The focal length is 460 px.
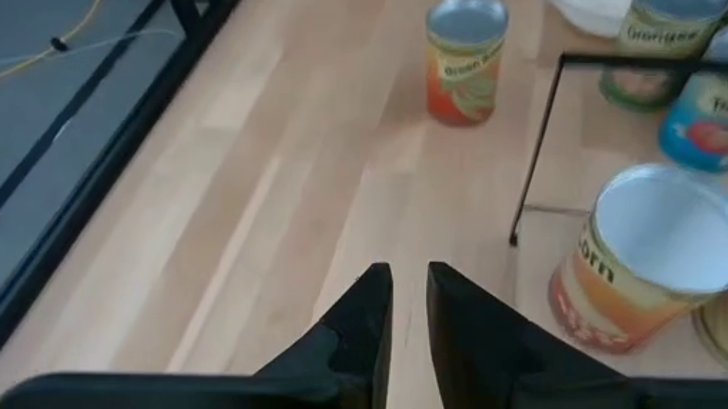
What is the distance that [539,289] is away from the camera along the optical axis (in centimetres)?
30.3

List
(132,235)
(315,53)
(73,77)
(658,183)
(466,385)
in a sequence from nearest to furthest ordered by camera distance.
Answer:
(466,385)
(658,183)
(132,235)
(315,53)
(73,77)

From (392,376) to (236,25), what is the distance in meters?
0.47

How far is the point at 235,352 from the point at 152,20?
2213mm

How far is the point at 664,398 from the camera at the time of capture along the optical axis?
0.115 feet

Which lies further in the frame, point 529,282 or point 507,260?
point 507,260

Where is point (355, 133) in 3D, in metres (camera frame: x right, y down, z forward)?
(-0.009, -0.070, 0.458)

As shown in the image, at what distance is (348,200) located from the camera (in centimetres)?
41.3

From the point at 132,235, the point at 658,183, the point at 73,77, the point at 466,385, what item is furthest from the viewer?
the point at 73,77

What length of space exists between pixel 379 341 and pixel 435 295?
0.091ft

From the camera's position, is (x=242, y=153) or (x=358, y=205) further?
(x=242, y=153)

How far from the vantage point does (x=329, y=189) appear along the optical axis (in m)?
0.42

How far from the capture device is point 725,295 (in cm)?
25.1

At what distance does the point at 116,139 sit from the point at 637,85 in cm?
49.8

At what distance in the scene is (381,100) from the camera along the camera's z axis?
1.570 ft

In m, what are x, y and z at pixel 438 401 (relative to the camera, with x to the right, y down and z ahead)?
(0.050, 0.133, 0.314)

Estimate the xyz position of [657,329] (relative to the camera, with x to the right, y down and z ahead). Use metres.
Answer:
(0.152, 0.065, 0.240)

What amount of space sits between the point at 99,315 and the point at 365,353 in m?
0.39

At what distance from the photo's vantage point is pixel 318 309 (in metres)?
0.36

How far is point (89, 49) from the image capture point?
2.05 meters

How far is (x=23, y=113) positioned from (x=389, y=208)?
6.744 ft

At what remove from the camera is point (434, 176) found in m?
0.42

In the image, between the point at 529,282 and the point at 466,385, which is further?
the point at 529,282
